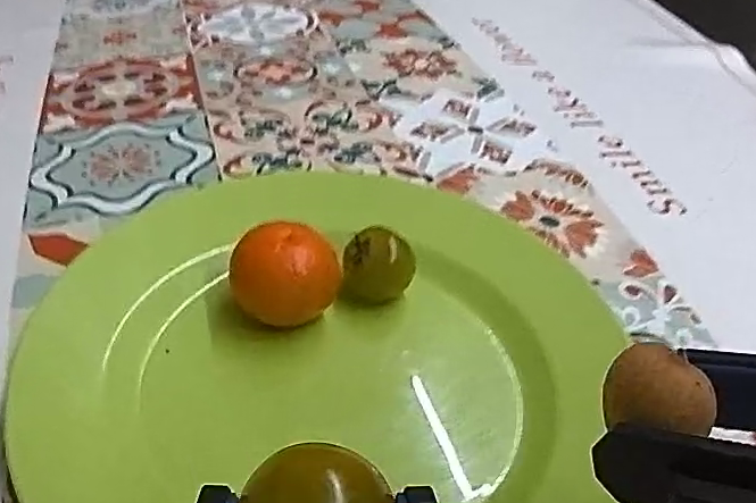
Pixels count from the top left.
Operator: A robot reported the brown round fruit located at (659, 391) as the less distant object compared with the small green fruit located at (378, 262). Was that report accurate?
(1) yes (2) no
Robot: 1
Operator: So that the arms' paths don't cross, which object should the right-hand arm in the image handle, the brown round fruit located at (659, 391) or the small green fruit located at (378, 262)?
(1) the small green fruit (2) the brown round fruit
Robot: 2
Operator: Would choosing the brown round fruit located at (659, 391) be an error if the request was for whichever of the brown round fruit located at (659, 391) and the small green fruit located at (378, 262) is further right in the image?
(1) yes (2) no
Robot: 2
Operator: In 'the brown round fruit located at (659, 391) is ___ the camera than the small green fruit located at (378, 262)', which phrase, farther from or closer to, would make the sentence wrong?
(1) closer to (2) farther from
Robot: 2
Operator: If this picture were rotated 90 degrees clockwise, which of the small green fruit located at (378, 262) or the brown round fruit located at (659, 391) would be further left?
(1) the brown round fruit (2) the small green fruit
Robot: 1
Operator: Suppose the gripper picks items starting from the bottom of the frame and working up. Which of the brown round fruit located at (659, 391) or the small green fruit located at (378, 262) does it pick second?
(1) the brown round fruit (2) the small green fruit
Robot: 2
